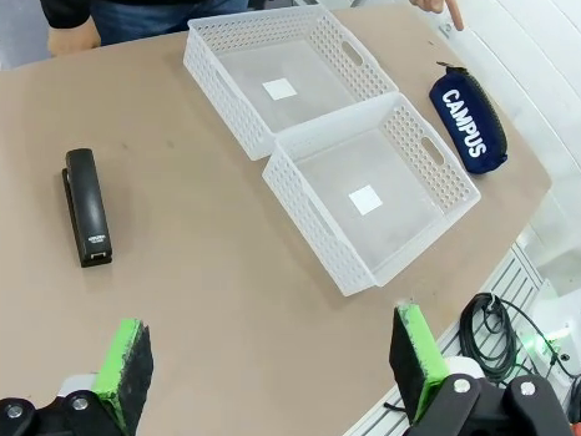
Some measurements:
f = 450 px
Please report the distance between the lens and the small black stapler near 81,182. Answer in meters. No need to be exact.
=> 0.43 m
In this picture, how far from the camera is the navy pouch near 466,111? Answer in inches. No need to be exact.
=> 30 in
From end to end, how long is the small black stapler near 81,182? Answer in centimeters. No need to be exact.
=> 12 cm
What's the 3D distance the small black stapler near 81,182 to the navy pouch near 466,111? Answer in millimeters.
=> 675 mm
